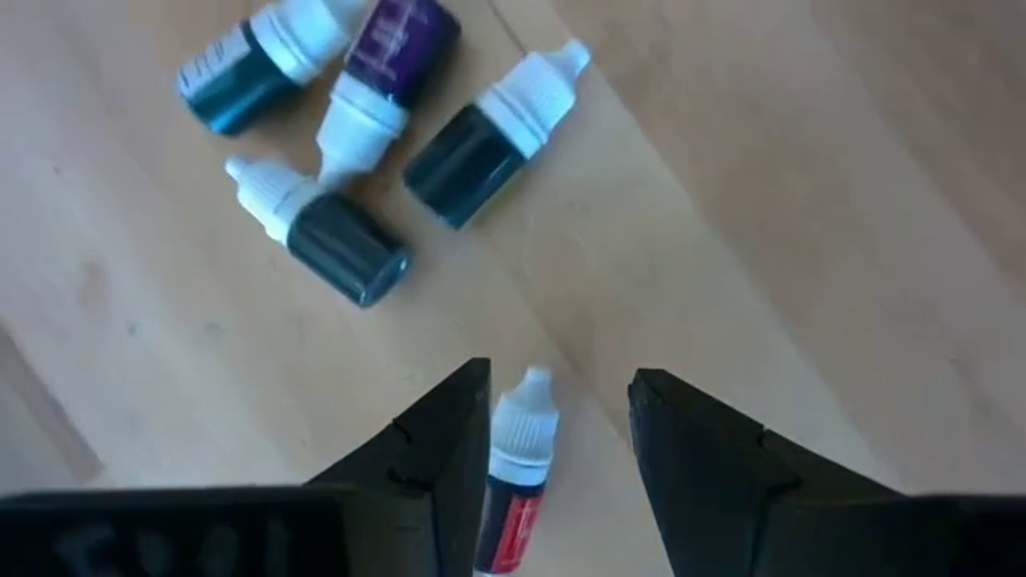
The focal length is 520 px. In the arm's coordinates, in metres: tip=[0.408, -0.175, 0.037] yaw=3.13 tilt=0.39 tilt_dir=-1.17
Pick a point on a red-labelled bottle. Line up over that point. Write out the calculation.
Red-labelled bottle: at (517, 480)
Going straight down, the gripper lands at: (571, 370)
Error right in the picture ~ -0.012 m
Error up in the picture ~ -0.024 m
Picture right, in the arm's axes = (cos(yaw), sin(yaw)) = (cos(3.13), sin(3.13)) = (-1.000, 0.012)
Picture up, in the arm's axes = (-sin(yaw), cos(yaw)) = (-0.012, -1.000)
Move = error right * picture right + error up * picture up = -0.012 * (-1.000, 0.012) + (-0.024) * (-0.012, -1.000) = (0.012, 0.024) m
Target = tip + move = (0.408, -0.175) + (0.012, 0.024) = (0.420, -0.151) m
Distance to move = sqrt(0.012**2 + 0.024**2) = 0.027 m
Already lined up (within 0.02 m)? 0.027 >= 0.02, so no
